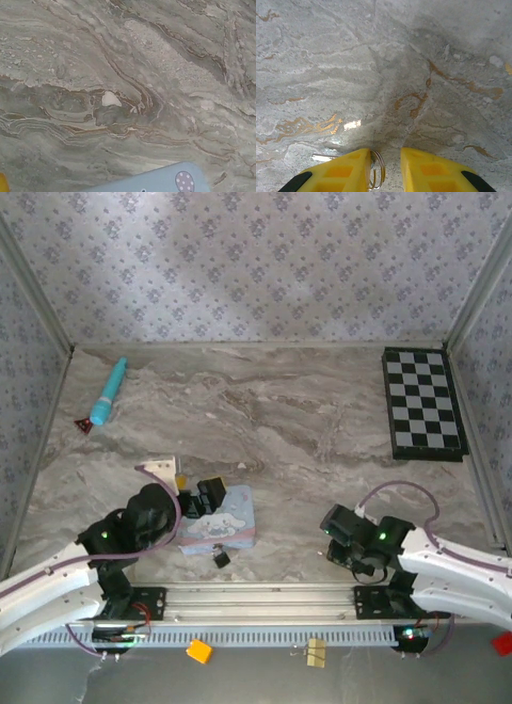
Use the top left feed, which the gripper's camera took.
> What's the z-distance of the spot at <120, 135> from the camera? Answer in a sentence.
The range from the camera to the spot at <120, 135> is 28.3 centimeters.
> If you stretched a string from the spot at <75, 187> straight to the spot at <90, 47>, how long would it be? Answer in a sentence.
Between the spot at <75, 187> and the spot at <90, 47>, the distance is 15.1 centimeters.
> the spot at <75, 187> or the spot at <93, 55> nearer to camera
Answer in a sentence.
Of the two, the spot at <75, 187> and the spot at <93, 55>, the one nearest the camera is the spot at <75, 187>.
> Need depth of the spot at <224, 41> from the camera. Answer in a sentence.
The spot at <224, 41> appears at a camera distance of 44.9 centimeters.
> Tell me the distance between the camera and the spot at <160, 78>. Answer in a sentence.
The range from the camera to the spot at <160, 78> is 34.4 centimeters.
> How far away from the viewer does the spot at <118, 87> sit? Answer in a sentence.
The range from the camera to the spot at <118, 87> is 31.0 centimeters.
